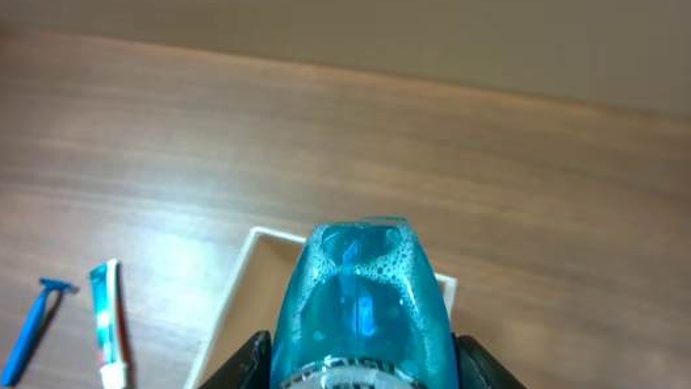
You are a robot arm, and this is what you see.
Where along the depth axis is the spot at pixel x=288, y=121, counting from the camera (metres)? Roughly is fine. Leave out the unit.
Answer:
0.57
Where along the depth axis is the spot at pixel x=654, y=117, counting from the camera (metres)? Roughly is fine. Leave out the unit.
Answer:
0.50
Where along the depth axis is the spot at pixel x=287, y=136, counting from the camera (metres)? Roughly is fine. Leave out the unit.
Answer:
0.56
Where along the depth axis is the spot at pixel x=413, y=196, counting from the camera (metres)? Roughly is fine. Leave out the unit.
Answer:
0.50
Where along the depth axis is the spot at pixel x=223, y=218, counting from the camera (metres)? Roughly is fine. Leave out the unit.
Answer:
0.52
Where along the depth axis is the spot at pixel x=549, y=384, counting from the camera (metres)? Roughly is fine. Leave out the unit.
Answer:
0.39
